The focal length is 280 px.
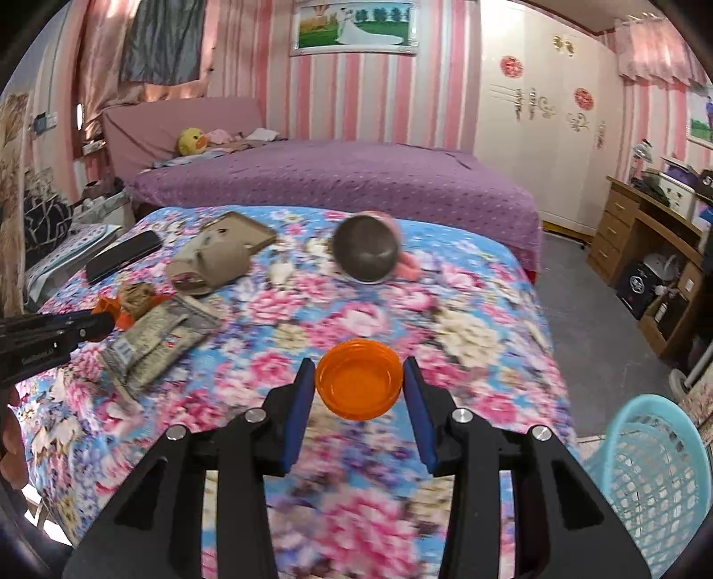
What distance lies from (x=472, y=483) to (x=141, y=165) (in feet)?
6.706

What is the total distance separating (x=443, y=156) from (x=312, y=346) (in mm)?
1792

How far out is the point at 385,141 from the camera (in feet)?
8.329

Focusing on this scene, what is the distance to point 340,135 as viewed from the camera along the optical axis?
2.577m

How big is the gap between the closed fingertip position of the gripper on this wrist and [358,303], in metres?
0.148

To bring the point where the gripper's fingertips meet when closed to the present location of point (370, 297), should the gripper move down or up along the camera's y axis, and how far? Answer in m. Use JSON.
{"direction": "up", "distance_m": 0.032}

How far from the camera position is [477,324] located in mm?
242

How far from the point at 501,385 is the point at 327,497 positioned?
0.155m

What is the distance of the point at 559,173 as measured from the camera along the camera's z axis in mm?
1779

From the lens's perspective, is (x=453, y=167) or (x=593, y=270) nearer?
(x=453, y=167)

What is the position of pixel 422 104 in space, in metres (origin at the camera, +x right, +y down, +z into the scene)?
(0.654, -1.895, 2.241)

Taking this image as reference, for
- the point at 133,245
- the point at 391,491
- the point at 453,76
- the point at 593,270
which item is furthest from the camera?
the point at 453,76

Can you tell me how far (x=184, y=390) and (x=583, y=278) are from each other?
210.4 cm

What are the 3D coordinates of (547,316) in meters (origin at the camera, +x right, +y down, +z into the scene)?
(0.897, 0.111, 1.072)

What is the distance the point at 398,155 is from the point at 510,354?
1.475 meters

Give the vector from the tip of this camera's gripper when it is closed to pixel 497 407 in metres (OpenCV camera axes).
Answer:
(0.105, 0.050, 0.045)

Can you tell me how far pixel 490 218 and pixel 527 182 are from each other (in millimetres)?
1605

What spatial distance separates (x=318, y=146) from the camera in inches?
69.67

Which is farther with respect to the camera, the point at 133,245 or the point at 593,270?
the point at 593,270

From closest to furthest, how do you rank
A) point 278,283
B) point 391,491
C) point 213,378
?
point 391,491
point 213,378
point 278,283

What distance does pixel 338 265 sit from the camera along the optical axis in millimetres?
310

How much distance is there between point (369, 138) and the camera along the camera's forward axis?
8.363 ft

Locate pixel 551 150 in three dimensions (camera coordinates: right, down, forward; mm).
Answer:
(1675, -1226, 1697)

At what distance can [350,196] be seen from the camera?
3.108 ft

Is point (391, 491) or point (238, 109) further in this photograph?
point (238, 109)

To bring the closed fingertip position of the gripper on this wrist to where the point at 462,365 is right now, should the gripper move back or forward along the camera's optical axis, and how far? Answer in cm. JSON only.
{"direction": "forward", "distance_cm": 8.1}

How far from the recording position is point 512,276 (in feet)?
1.074
